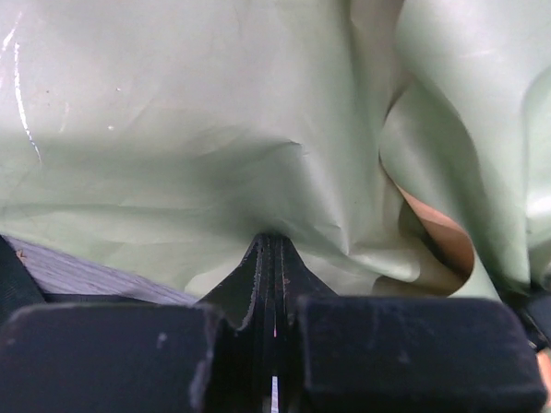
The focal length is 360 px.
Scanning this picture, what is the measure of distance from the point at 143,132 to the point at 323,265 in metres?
0.10

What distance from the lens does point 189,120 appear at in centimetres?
13.1

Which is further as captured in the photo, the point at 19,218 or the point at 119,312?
the point at 19,218

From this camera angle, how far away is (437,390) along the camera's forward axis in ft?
0.10

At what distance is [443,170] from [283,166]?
0.208ft

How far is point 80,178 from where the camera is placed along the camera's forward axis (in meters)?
0.14

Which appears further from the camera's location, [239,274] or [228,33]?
[228,33]

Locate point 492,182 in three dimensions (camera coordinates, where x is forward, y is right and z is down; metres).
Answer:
(0.128, 0.078, -0.009)

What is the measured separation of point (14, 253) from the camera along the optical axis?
154 millimetres

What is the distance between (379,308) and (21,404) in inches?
1.22

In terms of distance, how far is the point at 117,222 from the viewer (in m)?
0.15

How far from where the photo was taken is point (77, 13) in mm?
118

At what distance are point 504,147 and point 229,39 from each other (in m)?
0.10

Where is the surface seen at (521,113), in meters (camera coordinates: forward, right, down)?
(0.113, 0.079, -0.030)

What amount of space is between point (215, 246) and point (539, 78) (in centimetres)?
13.1

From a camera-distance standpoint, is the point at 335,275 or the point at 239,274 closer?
the point at 239,274

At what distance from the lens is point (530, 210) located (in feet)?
0.47

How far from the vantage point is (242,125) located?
136 mm

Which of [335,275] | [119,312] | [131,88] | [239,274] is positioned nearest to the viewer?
[119,312]

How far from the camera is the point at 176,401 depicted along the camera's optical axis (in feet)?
0.10

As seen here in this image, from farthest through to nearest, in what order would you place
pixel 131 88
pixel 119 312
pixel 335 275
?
pixel 335 275 > pixel 131 88 > pixel 119 312

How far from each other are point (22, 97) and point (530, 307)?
0.710ft

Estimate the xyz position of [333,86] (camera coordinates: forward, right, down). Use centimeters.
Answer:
(13.6, 2.2, -4.6)
